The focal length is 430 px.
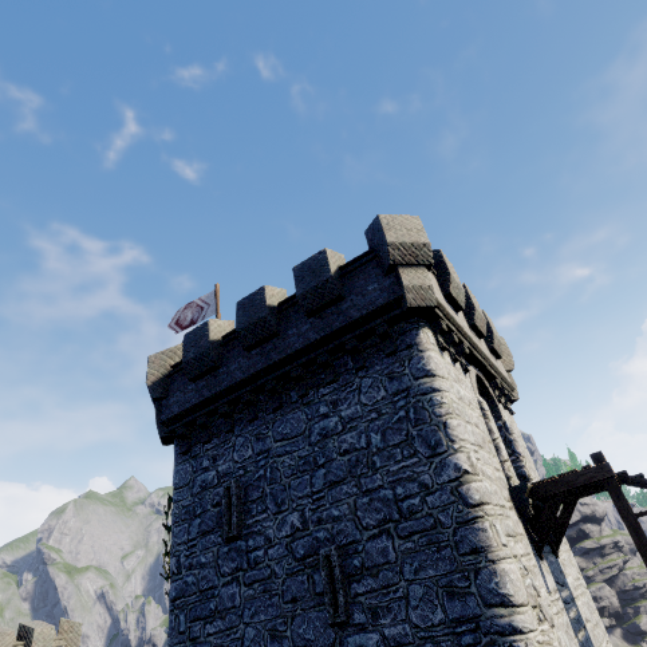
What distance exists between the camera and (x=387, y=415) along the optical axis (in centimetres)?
1093

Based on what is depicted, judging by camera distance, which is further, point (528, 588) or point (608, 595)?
point (608, 595)

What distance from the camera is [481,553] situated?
27.8 ft

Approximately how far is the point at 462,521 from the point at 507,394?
31.1 ft

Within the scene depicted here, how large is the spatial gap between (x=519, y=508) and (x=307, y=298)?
26.9 ft

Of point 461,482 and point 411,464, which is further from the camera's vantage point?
point 411,464

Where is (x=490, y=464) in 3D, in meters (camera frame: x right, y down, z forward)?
(4.32, 3.66, 10.74)

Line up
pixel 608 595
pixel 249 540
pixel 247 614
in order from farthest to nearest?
pixel 608 595 → pixel 249 540 → pixel 247 614

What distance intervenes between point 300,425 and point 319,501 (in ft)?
7.23

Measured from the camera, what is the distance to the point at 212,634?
11.5 meters

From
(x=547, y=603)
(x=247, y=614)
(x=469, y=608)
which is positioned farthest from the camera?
(x=247, y=614)

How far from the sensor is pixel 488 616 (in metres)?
7.99

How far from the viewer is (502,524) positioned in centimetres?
916

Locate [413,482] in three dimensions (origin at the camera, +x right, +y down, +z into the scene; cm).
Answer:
(211, 375, 986)

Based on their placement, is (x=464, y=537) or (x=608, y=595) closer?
(x=464, y=537)

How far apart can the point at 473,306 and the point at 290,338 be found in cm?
695

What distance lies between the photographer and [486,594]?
8.15 m

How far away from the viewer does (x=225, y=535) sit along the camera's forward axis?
1224 centimetres

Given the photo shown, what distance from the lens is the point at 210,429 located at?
572 inches

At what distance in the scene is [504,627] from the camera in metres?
7.78

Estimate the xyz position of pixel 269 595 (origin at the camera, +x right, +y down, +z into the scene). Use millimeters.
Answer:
(-1320, 6876, 10910)

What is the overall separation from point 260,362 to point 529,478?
9.82m

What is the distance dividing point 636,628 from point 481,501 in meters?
92.2
